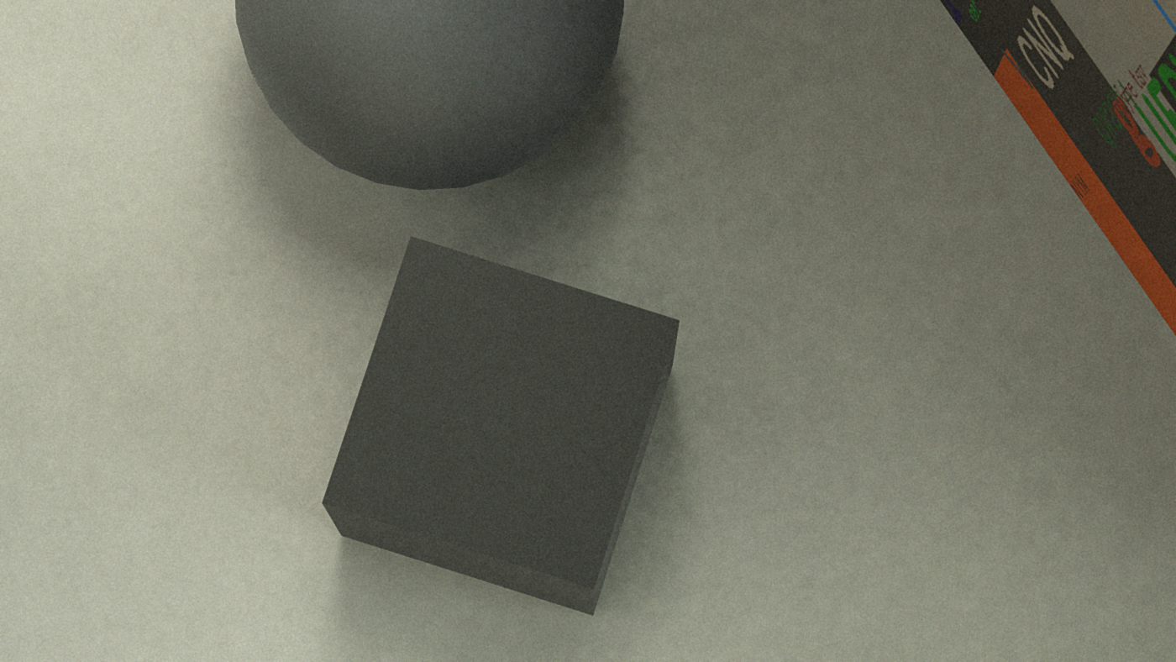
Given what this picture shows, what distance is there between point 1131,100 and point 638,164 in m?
0.088

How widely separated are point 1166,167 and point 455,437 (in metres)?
0.105

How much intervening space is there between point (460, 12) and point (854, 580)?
0.354 ft

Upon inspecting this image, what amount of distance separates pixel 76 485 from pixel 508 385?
0.077 metres

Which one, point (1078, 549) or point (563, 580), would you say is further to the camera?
point (1078, 549)

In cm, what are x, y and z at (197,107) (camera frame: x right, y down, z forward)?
(-6.0, -3.4, 53.5)

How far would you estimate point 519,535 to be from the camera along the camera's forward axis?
484mm

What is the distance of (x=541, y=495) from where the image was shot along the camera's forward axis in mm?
485

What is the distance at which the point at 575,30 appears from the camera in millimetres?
491

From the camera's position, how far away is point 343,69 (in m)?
0.485

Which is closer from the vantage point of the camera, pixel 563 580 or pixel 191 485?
pixel 563 580

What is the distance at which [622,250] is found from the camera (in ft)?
1.742

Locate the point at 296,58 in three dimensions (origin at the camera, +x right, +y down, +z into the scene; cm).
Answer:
(-4.1, -3.8, 48.9)

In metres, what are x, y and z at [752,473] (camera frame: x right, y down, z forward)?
(0.025, 0.021, 0.525)

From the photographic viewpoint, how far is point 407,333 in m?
0.488

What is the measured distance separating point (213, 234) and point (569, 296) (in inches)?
2.74

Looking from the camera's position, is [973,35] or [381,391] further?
[973,35]

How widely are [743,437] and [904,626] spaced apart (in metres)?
0.037

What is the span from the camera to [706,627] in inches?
20.52

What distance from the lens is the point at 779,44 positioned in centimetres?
53.7

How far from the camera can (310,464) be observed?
20.68 inches
